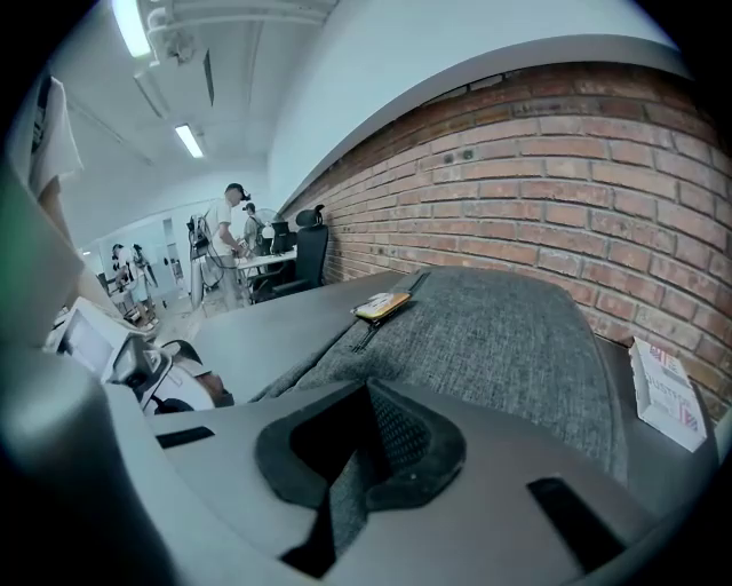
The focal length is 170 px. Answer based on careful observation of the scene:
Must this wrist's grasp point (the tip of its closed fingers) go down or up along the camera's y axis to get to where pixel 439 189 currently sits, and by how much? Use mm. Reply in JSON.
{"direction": "up", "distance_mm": 424}

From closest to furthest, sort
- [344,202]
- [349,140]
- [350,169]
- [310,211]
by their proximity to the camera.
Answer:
[349,140], [350,169], [344,202], [310,211]

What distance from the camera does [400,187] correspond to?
0.66 meters

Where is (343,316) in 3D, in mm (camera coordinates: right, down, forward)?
(-60, 55, 436)

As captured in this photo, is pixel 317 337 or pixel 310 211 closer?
pixel 317 337

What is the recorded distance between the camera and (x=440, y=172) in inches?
19.49

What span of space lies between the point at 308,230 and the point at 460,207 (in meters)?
1.17

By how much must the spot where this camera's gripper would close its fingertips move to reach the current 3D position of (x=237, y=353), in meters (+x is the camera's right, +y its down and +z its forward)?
(-0.264, 0.068, 0.195)

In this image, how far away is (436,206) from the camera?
0.56 metres

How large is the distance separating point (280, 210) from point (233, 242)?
5.417 ft

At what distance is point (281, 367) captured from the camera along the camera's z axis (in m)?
0.27

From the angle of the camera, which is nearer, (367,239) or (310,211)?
(367,239)

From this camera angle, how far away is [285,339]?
0.35 m

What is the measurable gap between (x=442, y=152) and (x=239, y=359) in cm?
81.5

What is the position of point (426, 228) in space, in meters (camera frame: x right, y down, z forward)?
(0.228, -0.258, 0.621)

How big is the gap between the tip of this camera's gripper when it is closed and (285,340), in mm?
297

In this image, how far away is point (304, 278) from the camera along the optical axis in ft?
4.47

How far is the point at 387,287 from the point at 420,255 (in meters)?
0.21

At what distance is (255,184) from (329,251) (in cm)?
318.3

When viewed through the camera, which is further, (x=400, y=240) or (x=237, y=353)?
(x=400, y=240)

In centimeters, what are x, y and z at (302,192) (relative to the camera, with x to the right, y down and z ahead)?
(-74.4, -118.2, 175.2)

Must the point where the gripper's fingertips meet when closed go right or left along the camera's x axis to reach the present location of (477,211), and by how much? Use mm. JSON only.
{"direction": "right", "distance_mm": 344}

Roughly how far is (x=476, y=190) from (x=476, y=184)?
0.02m

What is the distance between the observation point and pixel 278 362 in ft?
0.92

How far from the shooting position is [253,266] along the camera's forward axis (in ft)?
4.94

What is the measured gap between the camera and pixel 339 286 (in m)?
0.67

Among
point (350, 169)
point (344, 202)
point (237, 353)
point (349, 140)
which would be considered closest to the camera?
point (237, 353)
